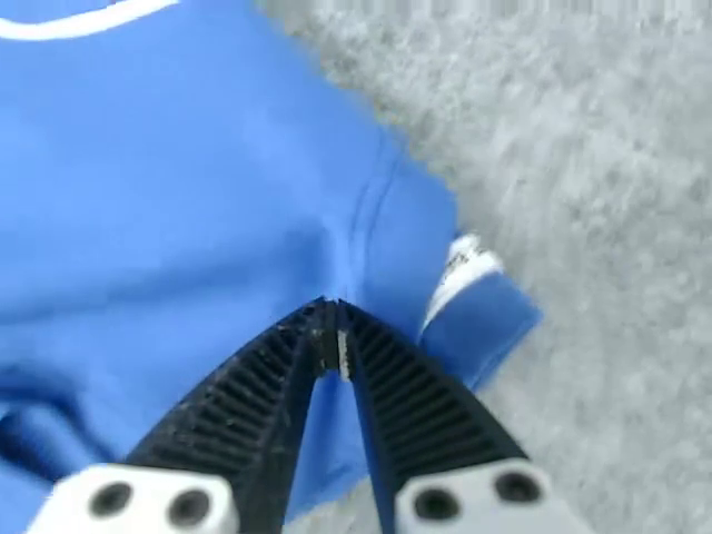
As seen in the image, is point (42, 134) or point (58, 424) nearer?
point (42, 134)

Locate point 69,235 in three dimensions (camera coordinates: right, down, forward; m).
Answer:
(-0.074, -0.006, 0.133)

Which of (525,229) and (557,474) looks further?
(557,474)

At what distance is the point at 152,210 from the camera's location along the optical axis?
13.1 cm

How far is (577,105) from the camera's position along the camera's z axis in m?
0.125

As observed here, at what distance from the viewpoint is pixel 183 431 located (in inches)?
3.55

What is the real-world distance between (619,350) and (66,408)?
169 millimetres

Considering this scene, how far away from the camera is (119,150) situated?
125 mm

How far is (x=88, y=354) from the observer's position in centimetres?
14.7

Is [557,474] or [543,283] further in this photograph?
[557,474]

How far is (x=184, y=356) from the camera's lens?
147 mm

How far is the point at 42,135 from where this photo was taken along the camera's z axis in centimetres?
12.4

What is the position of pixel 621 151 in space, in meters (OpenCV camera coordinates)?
(0.069, -0.027, 0.129)

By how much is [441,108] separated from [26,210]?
110 millimetres

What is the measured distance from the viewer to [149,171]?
127 mm

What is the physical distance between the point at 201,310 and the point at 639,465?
153 mm

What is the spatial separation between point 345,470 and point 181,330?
6.7 centimetres

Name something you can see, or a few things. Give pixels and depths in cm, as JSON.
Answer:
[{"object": "blue shirt", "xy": [167, 167], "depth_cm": 12.7}]
